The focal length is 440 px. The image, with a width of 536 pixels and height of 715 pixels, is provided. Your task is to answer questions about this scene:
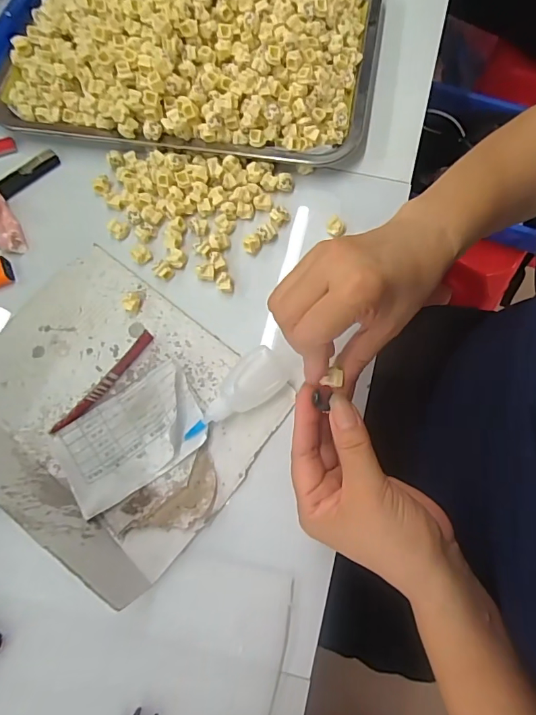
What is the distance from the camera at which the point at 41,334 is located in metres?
0.391

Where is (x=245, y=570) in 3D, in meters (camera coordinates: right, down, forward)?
(-0.012, 0.147, 0.311)

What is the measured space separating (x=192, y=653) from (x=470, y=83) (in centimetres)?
148.1

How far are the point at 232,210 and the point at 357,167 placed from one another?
12.4cm

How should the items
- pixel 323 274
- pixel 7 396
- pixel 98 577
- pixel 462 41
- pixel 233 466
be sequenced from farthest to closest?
1. pixel 462 41
2. pixel 7 396
3. pixel 233 466
4. pixel 98 577
5. pixel 323 274

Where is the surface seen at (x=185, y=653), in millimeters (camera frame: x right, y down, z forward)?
(-51, 195, 303)

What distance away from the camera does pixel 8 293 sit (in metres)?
0.410

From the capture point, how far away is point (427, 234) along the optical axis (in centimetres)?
25.9

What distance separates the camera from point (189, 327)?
0.377m

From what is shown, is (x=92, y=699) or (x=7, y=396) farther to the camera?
(x=7, y=396)

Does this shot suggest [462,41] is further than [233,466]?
Yes

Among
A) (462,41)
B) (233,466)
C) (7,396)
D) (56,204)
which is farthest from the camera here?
(462,41)

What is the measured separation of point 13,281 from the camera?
1.352 ft

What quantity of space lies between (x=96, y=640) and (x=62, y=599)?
0.122 ft

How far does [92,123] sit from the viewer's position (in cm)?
42.5

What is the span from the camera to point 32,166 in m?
0.440

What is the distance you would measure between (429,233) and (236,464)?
21.2 centimetres

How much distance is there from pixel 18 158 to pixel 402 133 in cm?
36.8

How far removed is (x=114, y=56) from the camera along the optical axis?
39.9 cm

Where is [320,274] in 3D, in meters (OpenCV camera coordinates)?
(0.031, -0.046, 0.239)

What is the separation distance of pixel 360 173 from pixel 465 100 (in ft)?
1.475

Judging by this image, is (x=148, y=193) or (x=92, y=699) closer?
(x=92, y=699)

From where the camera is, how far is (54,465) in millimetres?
353
